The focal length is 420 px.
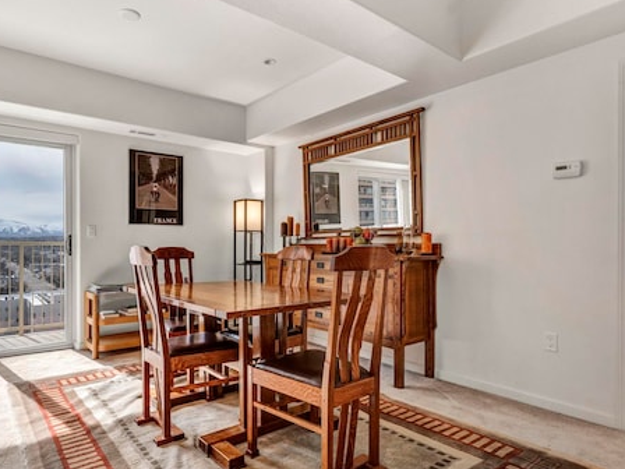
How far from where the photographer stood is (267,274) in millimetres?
4294

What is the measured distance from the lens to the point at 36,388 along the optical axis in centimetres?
272

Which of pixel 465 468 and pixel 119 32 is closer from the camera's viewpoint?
pixel 465 468

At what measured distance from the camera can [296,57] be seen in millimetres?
3495

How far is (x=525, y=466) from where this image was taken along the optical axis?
1.96 meters

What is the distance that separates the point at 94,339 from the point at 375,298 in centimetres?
247

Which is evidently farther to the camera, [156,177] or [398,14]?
[156,177]

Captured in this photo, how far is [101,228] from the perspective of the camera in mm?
4046

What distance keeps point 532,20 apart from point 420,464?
7.90 ft

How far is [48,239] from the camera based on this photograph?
388 cm

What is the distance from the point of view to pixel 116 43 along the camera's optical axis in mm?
3106

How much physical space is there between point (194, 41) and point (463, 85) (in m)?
2.00

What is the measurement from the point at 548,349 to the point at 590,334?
255 mm

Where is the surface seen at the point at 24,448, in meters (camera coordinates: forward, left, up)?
(1.90, 1.42, -1.05)

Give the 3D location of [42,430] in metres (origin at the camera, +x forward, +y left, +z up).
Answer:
(2.09, 1.46, -1.06)

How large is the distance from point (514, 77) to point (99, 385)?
353 centimetres

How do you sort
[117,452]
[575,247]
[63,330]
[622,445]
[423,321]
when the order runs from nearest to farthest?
[117,452]
[622,445]
[575,247]
[423,321]
[63,330]

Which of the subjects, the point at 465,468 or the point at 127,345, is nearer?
the point at 465,468

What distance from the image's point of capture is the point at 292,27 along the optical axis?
237cm

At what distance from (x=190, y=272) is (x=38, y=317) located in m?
1.85

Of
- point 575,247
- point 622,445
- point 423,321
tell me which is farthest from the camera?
point 423,321

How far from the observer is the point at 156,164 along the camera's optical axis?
14.7 ft

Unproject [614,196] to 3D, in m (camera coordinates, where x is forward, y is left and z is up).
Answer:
(2.53, -1.66, 0.20)
